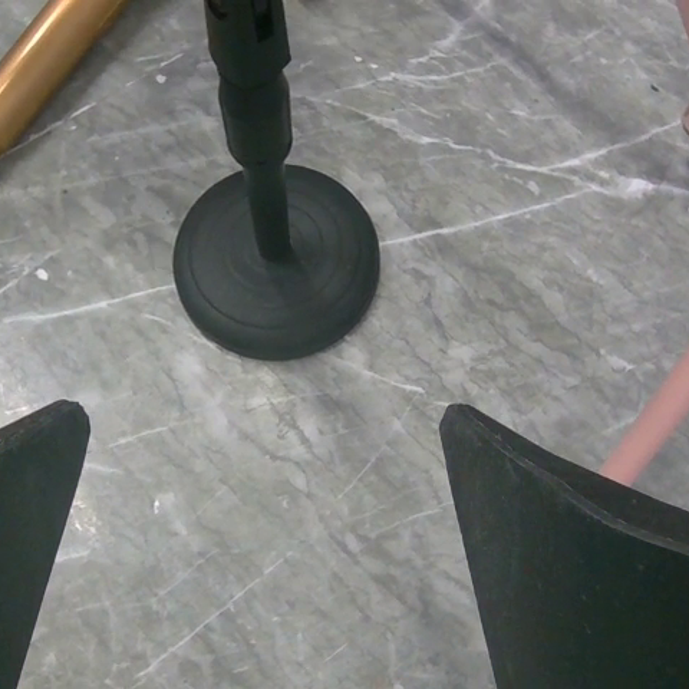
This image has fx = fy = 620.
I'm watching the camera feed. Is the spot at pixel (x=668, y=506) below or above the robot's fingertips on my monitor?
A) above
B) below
B)
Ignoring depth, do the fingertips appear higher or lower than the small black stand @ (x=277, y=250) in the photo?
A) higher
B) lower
B)
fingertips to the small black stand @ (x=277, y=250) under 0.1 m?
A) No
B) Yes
A)
